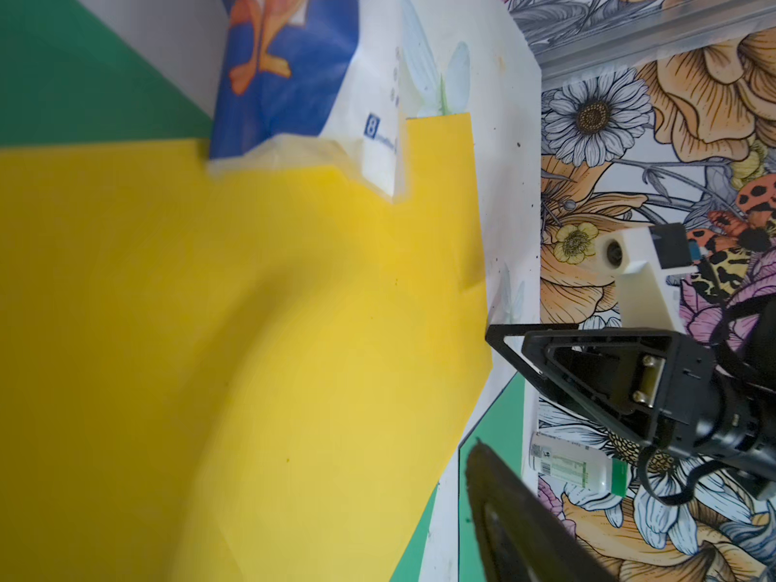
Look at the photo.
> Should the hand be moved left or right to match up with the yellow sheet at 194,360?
left
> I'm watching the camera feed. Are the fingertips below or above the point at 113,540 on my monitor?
above
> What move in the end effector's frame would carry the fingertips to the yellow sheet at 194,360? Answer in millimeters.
44 left, 29 up and 9 forward
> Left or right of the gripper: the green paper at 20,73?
left
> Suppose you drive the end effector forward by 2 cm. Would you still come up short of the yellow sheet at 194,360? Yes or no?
no
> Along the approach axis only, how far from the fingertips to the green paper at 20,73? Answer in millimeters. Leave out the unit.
10
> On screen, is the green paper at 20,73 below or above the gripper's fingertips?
above
